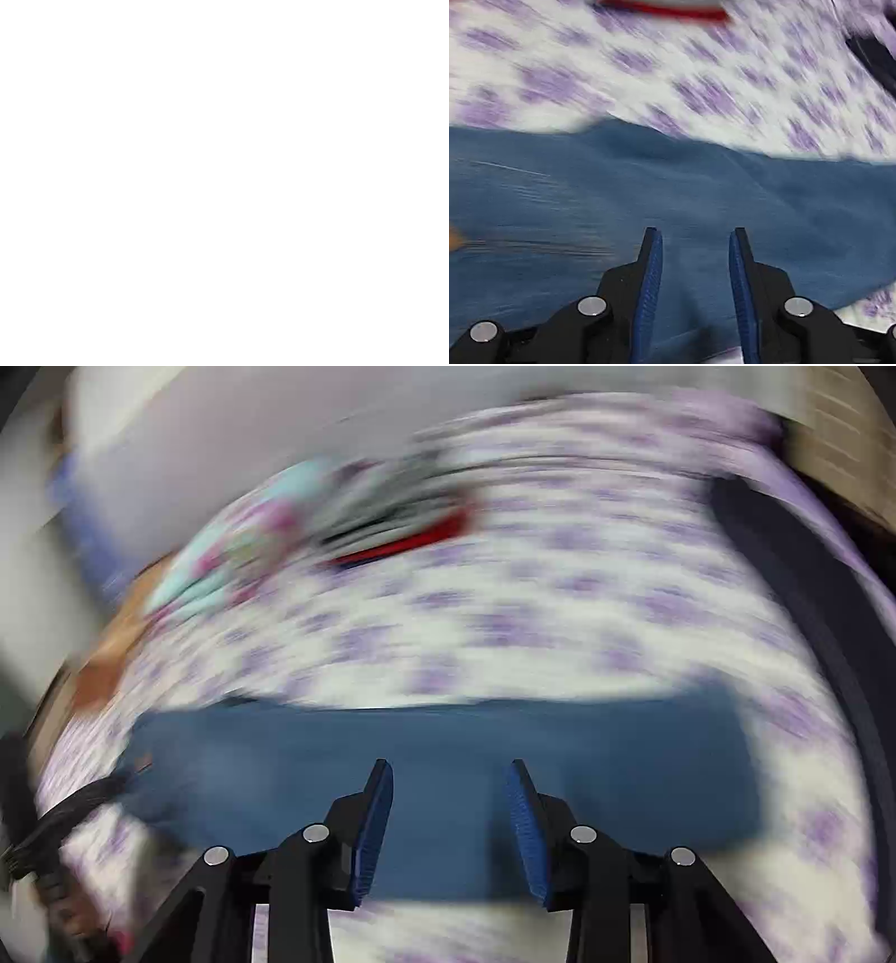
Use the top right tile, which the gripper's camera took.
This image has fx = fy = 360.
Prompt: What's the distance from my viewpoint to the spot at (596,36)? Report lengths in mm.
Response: I'd say 378 mm.

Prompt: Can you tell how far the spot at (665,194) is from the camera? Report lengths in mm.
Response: Roughly 224 mm.

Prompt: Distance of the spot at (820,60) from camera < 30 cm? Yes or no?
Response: no

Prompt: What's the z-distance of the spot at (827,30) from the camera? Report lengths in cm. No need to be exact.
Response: The camera is 72 cm from the spot at (827,30).

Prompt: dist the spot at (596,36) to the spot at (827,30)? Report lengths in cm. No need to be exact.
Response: Approximately 59 cm.

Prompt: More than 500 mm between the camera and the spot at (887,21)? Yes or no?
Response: yes

